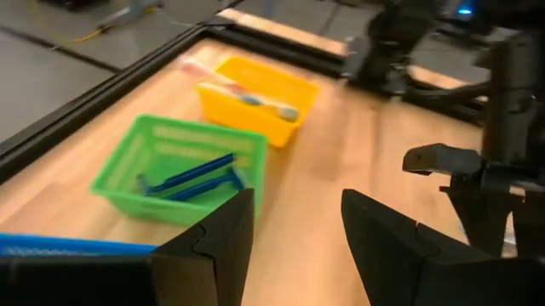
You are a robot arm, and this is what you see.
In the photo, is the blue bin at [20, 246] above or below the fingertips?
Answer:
In the photo, the blue bin at [20, 246] is below the fingertips.
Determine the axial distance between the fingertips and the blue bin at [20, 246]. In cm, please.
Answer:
7.3 cm in the pointing direction.
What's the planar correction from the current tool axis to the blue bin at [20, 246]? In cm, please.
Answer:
It's 20.3 cm left and 7.9 cm down.
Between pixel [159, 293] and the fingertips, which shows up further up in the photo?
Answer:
The fingertips are further up in the photo.
